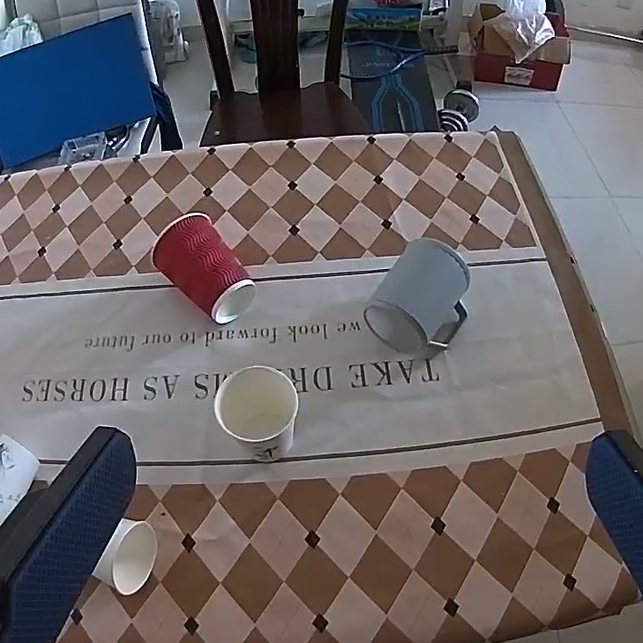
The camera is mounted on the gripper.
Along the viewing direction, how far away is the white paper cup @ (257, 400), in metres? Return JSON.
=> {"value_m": 0.500}
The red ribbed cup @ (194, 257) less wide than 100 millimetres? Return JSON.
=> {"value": true}
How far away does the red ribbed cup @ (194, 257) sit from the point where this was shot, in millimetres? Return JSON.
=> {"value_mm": 590}
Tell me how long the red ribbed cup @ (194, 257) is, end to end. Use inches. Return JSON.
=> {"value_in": 5.2}
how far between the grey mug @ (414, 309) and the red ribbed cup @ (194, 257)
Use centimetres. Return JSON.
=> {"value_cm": 25.0}
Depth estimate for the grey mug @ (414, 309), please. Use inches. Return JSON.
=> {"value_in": 21.8}
